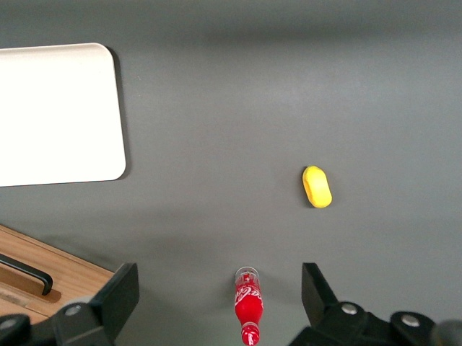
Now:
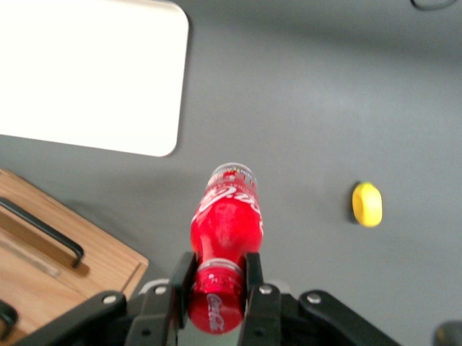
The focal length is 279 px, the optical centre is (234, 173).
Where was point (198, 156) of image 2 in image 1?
[148, 173]
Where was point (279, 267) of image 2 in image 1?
[250, 264]
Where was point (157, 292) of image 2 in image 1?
on the gripper
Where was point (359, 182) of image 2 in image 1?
[306, 166]
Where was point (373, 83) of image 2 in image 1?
[295, 72]
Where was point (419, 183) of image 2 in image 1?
[368, 156]
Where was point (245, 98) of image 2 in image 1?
[179, 111]
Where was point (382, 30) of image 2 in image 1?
[291, 22]
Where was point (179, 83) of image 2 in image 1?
[117, 111]
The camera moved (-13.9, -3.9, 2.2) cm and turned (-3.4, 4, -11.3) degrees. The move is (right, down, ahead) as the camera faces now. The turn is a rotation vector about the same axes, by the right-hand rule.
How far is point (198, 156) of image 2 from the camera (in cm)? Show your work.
Match in image 1: (148, 173)
Lens distortion: small
Without the rotation = (148, 173) rotated by (3.4, -4, 11.3) degrees = (129, 137)
Disparity in x = 129 − 198 = -69 px
Pixels from centre = 129 − 234 = -105 px
Depth = (focal length × move right − pixels from centre × move ahead) / disparity = (279 × (-13.9) − (-105) × 2.2) / (-69) = (-3878.1 − (-231)) / (-69) = -3647.1 / (-69) = 52.9 cm
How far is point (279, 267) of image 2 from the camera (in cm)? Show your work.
Match in image 1: (250, 264)
Lens distortion: small
Without the rotation = (250, 264) rotated by (3.4, -4, 11.3) degrees = (214, 246)
Disparity in x = 214 − 279 = -65 px
Pixels from centre = 214 − 234 = -20 px
Depth = (focal length × move right − pixels from centre × move ahead) / disparity = (279 × (-13.9) − (-20) × 2.2) / (-65) = (-3878.1 − (-44)) / (-65) = -3834.1 / (-65) = 59.0 cm
